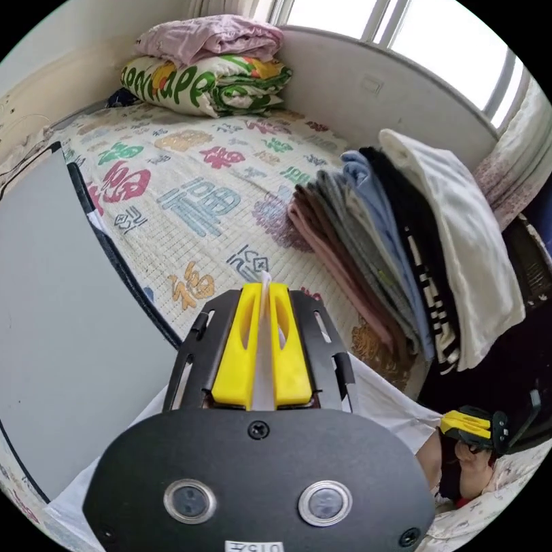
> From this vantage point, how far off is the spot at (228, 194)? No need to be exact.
766 millimetres
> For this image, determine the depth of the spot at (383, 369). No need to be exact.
578 millimetres
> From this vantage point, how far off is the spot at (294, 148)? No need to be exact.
1165 millimetres
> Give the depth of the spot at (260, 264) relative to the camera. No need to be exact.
641 millimetres
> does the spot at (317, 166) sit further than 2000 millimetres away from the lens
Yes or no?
no
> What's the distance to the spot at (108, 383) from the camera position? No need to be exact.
325 millimetres
